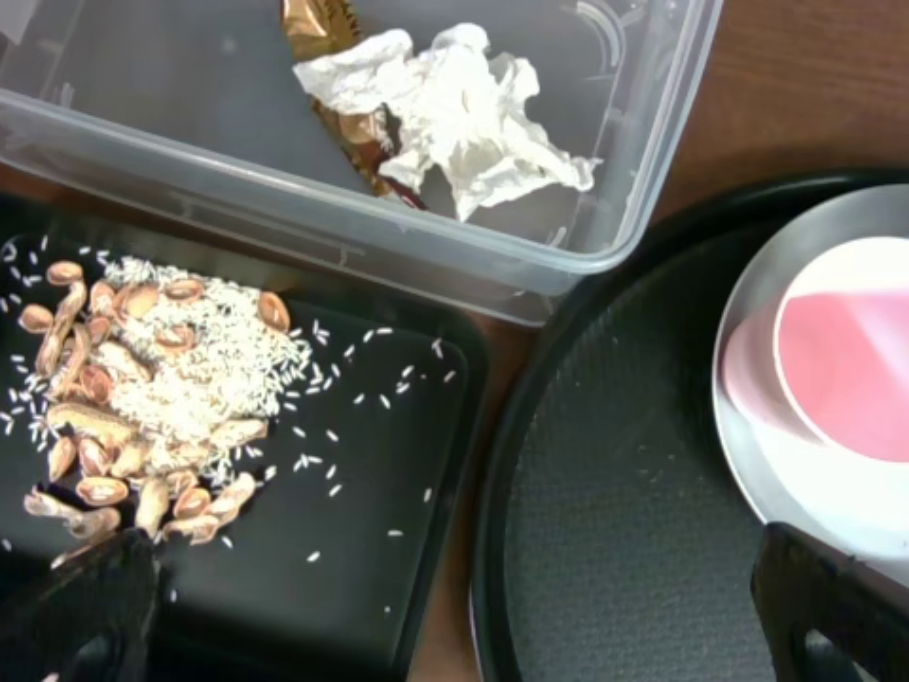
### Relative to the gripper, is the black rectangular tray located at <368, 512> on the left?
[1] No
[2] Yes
2

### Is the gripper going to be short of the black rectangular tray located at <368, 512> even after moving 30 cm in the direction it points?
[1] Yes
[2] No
2

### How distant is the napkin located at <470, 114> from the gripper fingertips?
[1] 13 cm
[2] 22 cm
2

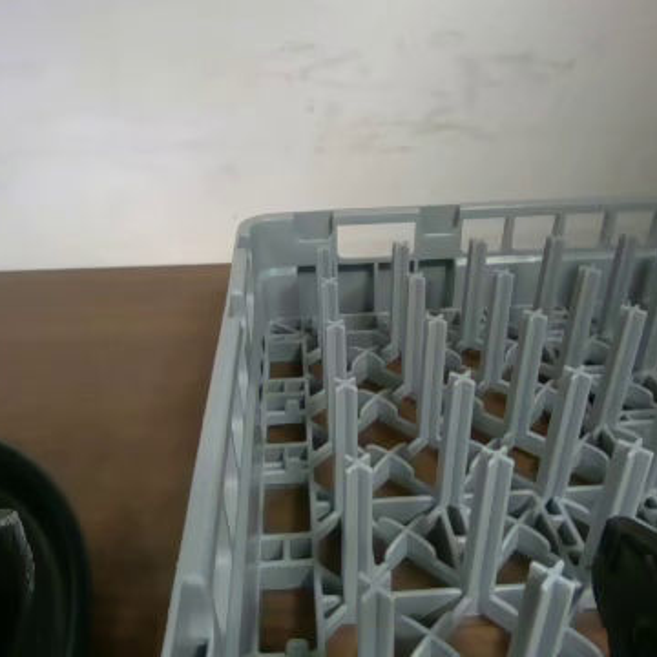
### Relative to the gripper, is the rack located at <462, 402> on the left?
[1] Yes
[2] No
2

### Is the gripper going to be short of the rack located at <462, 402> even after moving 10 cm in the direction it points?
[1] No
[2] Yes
2

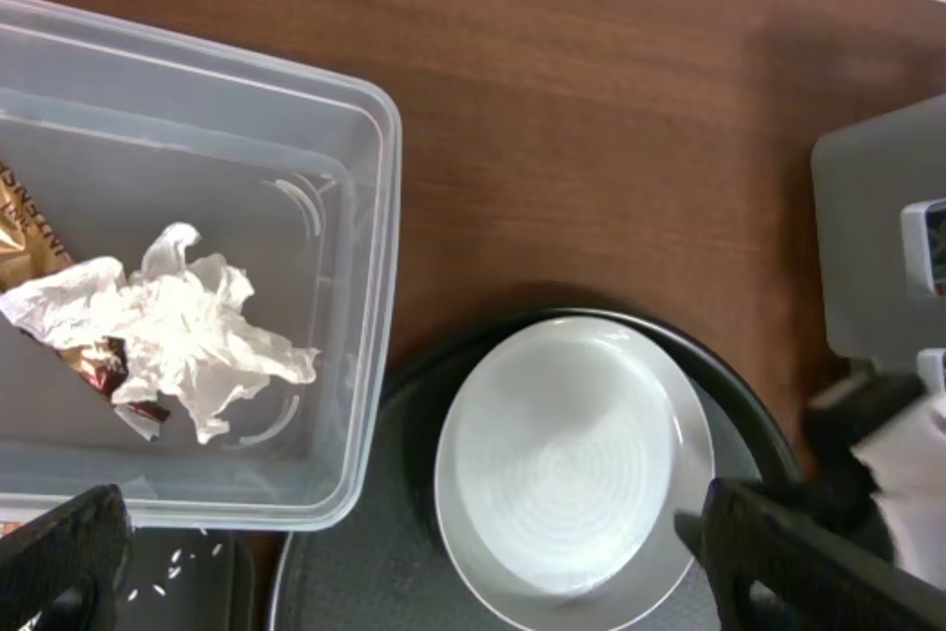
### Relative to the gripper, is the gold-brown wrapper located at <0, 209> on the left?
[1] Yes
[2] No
1

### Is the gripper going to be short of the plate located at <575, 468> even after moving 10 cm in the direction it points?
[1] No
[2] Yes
2

